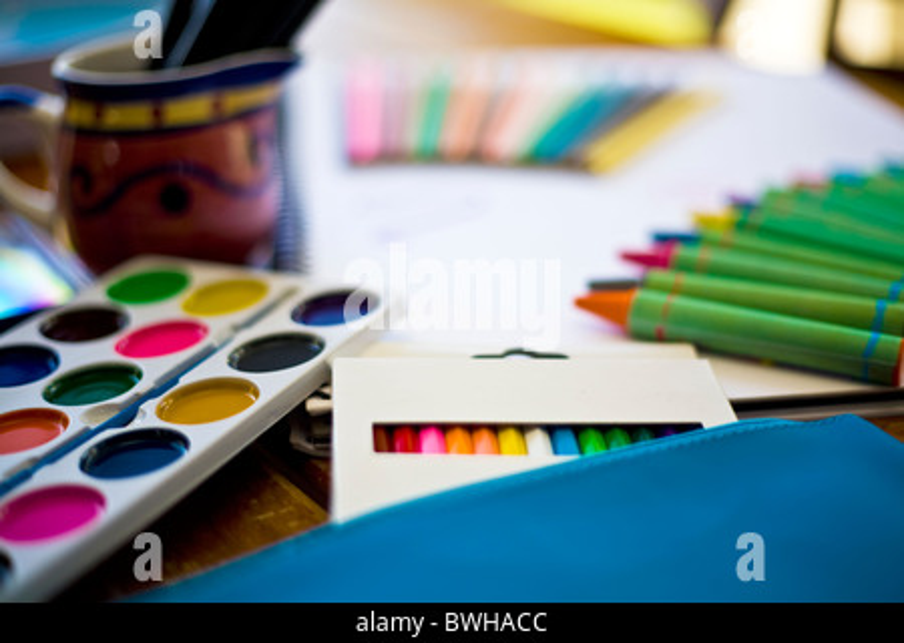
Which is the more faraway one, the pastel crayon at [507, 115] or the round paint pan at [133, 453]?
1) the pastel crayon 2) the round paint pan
1
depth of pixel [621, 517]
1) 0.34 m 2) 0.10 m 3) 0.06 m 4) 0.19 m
1
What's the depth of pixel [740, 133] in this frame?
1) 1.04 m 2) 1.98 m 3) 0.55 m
3
